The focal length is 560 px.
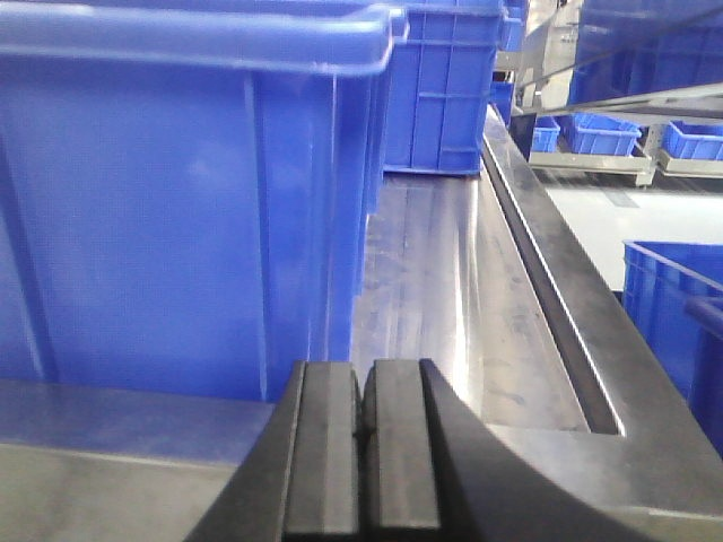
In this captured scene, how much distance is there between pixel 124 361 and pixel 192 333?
0.035 metres

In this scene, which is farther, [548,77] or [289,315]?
[548,77]

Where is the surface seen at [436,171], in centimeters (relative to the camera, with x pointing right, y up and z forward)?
(7.8, 9.1, 59.8)

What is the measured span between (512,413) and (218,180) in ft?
0.569

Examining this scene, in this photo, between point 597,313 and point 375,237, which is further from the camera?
point 375,237

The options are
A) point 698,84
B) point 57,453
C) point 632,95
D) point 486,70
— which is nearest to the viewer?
point 57,453

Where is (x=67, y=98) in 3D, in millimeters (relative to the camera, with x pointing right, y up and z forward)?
(-104, 56, 199)

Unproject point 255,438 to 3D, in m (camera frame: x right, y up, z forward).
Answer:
(-0.042, -0.071, 0.219)

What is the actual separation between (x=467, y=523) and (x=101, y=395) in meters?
0.211

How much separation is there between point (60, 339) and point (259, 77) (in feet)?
0.471

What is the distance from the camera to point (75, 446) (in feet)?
0.698

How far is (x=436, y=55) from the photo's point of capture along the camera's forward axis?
1.804 ft

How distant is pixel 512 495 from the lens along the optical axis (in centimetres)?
7.0

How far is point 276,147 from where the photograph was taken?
20.2cm

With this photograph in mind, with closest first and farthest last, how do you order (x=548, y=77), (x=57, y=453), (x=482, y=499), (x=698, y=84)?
(x=482, y=499) → (x=57, y=453) → (x=698, y=84) → (x=548, y=77)

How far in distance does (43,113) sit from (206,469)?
14.2 cm

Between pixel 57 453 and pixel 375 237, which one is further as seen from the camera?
pixel 375 237

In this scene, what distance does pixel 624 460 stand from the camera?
0.221m

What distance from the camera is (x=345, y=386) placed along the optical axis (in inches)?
4.14

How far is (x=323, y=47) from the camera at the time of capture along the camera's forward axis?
169 millimetres

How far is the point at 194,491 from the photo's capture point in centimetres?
21.1

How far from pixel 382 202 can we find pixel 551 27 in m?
0.309

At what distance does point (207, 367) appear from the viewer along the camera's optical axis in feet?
0.799
